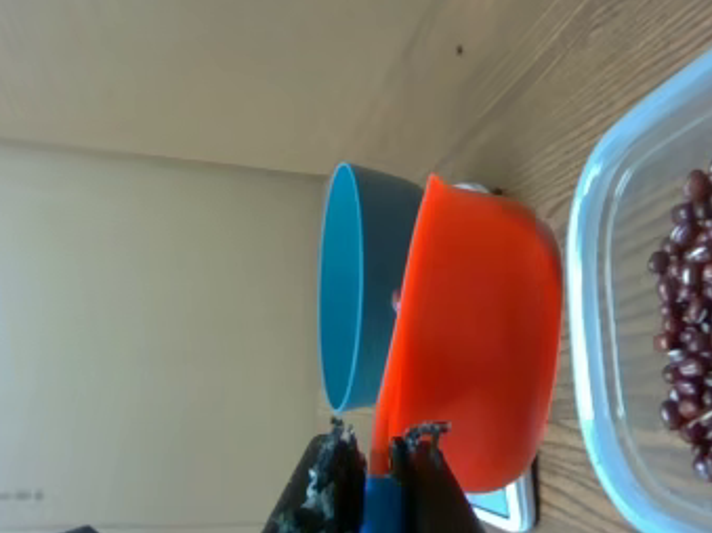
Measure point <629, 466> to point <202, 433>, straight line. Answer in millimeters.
About 1084 mm.
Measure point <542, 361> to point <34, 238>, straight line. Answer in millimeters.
About 1196 mm.
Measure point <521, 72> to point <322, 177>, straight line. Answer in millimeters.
About 868 mm.
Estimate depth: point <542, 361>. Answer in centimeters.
12.1 cm from the camera.
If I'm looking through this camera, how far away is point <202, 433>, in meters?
Point <202, 433> sits about 1.197 m away.
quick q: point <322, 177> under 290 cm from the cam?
yes
